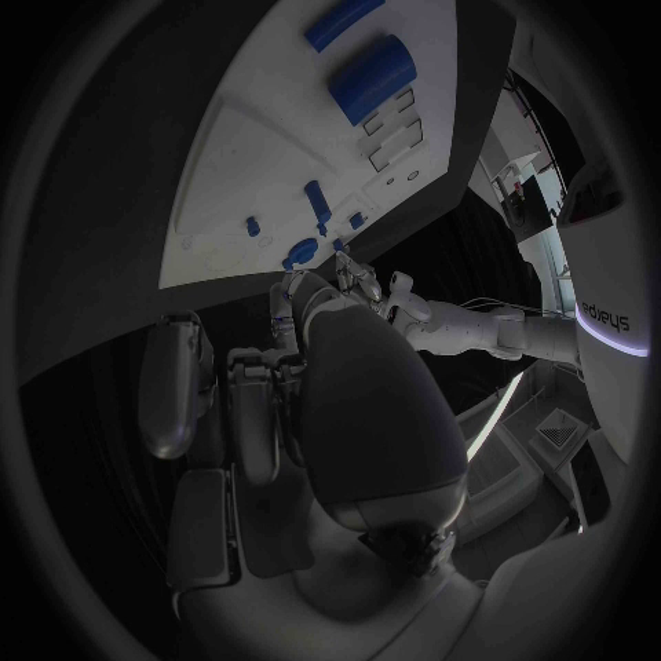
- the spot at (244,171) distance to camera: 12 cm
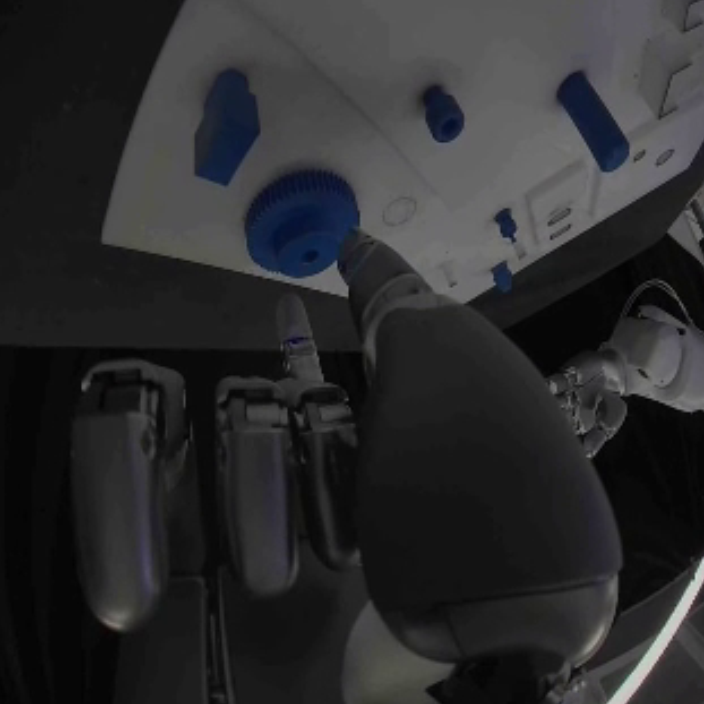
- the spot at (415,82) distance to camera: 9 cm
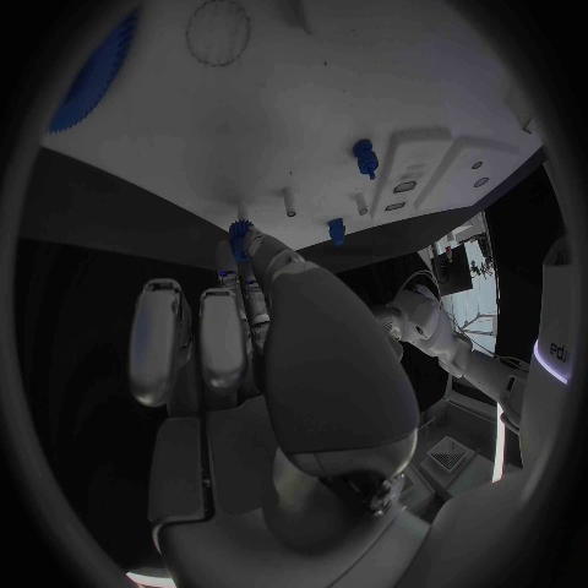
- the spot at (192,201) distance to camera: 11 cm
